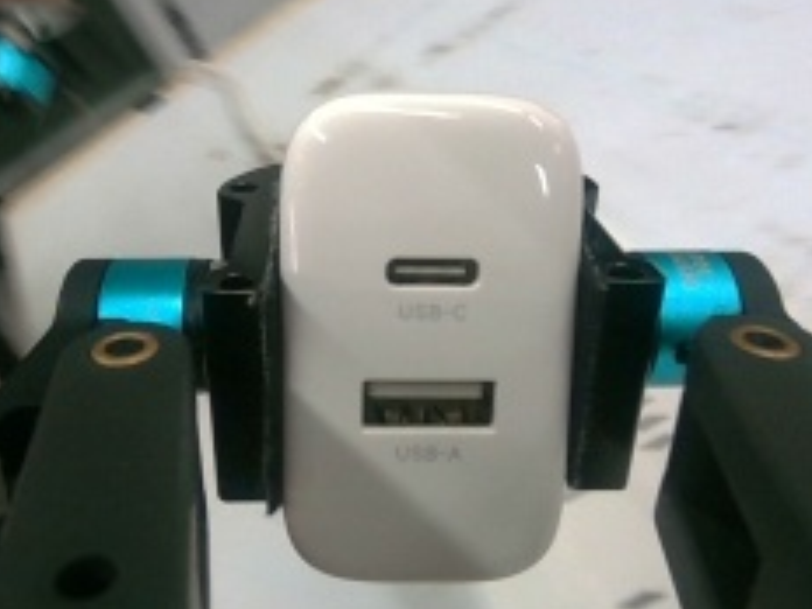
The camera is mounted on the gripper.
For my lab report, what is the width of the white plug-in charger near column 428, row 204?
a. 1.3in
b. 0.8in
a
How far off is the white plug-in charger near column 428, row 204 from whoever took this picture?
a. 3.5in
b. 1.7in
a
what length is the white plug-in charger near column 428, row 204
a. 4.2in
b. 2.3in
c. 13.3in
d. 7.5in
b
